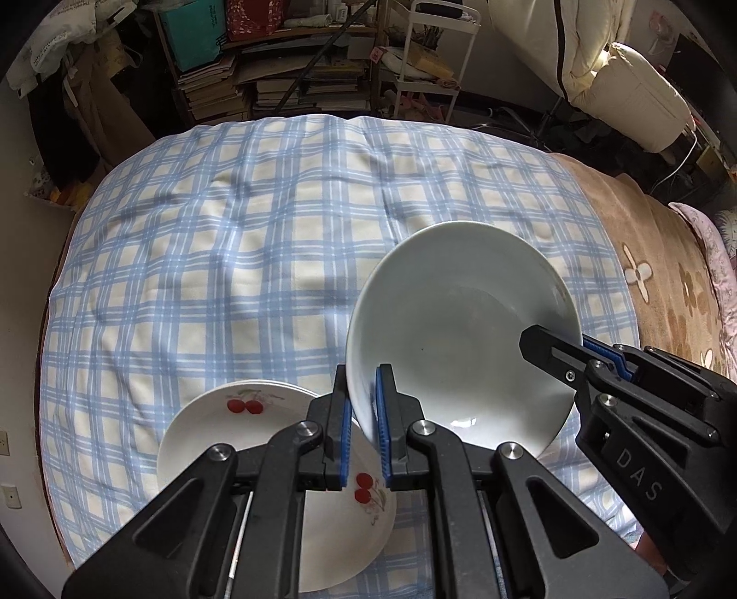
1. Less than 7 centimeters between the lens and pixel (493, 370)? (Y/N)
N
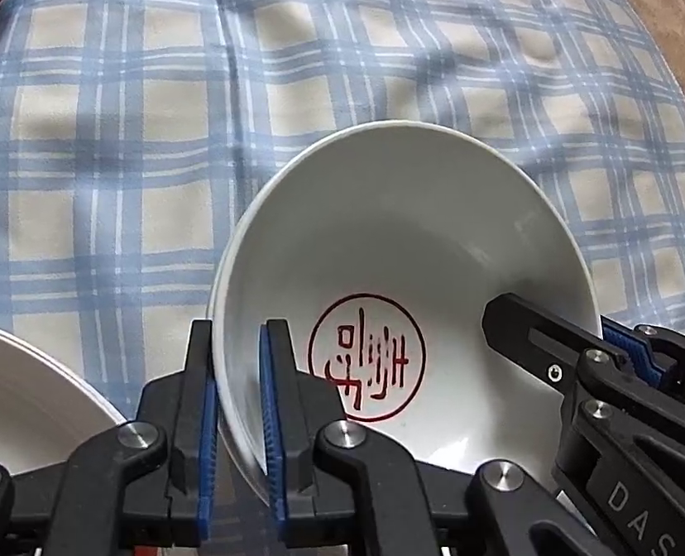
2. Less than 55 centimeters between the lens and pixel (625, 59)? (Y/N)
Y
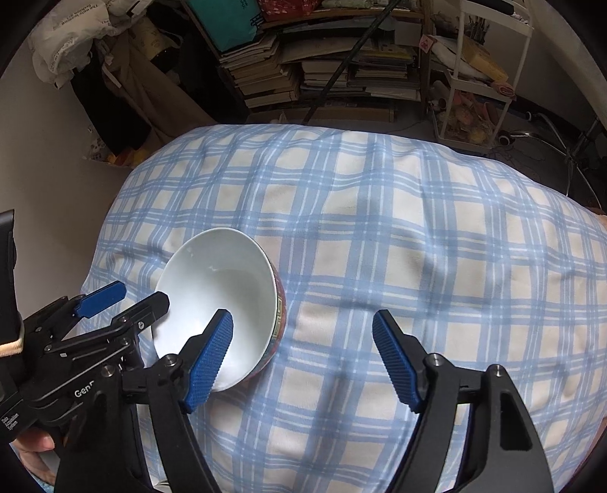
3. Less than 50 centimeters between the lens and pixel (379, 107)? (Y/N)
N
